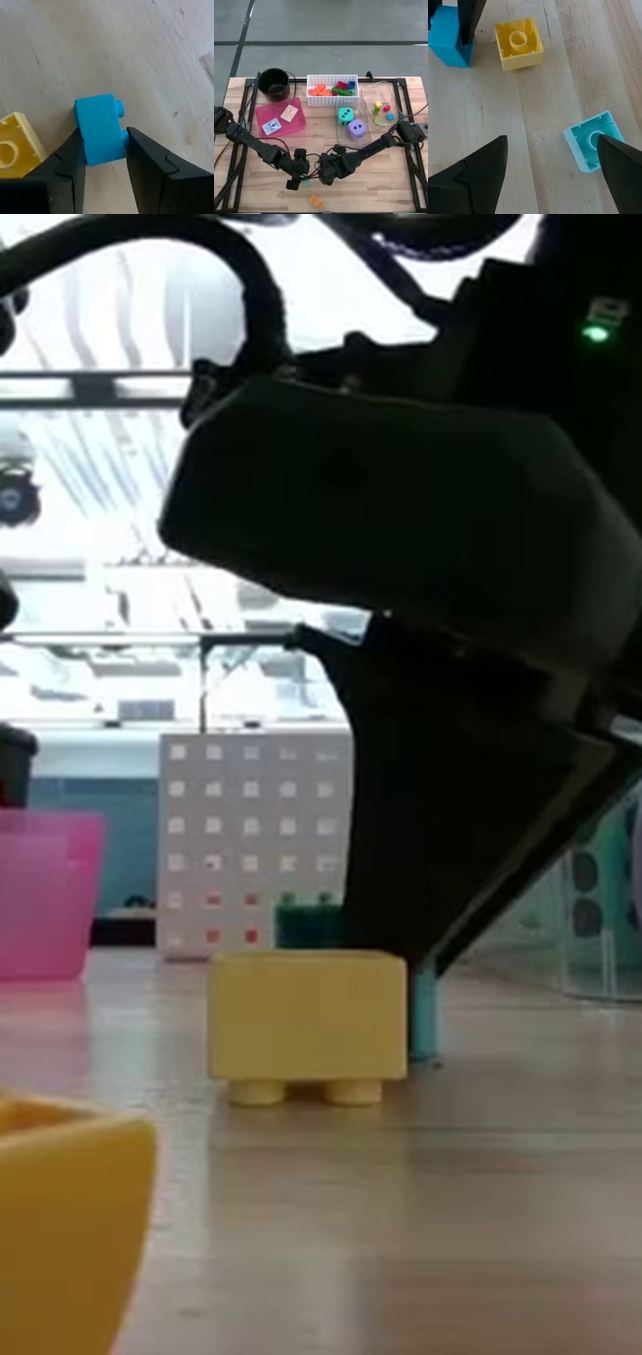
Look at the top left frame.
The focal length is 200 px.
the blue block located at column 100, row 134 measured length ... 3.2 cm.
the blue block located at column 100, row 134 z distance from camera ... 9.2 cm.
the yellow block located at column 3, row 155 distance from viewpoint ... 9.8 cm.
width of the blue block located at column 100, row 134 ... 1.9 cm.
